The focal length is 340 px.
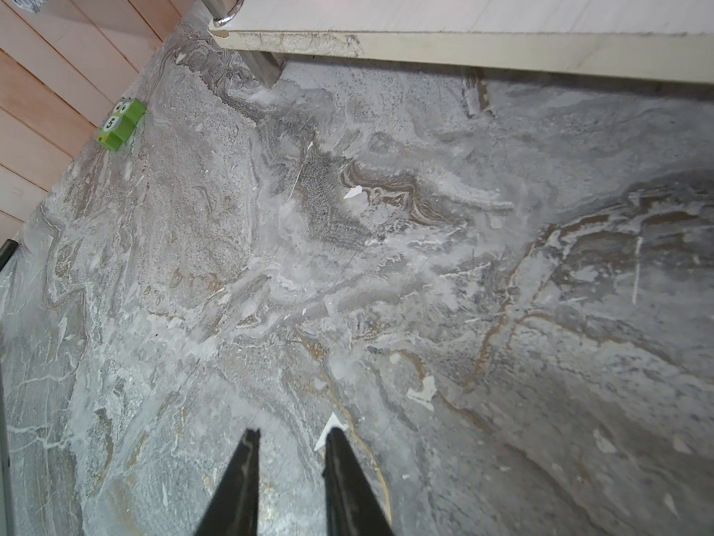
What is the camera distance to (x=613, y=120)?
0.602 feet

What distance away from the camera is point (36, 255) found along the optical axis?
0.38 metres

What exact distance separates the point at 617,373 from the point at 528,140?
11.0 cm

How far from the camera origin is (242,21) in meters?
0.24

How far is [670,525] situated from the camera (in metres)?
0.13

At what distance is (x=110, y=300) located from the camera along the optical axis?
0.28 meters

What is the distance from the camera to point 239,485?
70 millimetres

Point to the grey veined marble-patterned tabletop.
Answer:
(512, 272)

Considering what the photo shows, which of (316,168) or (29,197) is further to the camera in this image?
(29,197)

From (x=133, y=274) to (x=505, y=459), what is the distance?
0.30 meters

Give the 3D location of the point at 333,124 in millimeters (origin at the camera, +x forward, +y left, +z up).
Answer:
(257, 20, 103)

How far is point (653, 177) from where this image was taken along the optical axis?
0.17m

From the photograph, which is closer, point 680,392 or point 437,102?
point 680,392

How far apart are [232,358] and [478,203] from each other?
16.7cm

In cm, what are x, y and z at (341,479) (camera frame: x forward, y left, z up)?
(7.7, 0.4, -4.4)

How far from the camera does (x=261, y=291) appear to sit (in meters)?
0.22

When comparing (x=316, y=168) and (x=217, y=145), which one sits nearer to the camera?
(x=316, y=168)

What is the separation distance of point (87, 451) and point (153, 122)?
34.9cm
